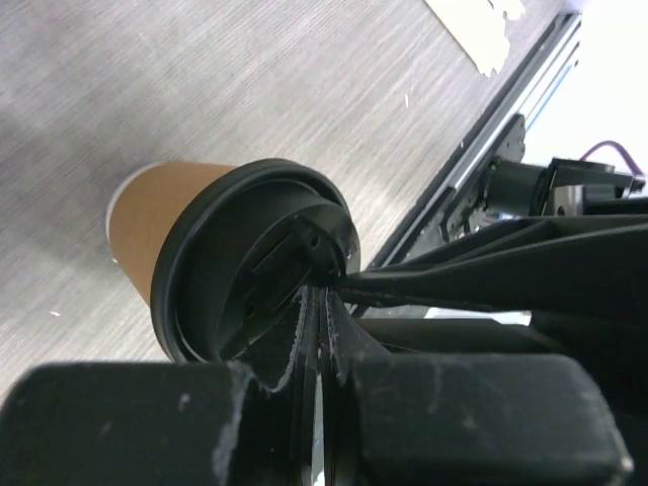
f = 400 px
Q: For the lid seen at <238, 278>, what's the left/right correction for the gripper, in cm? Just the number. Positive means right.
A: -2
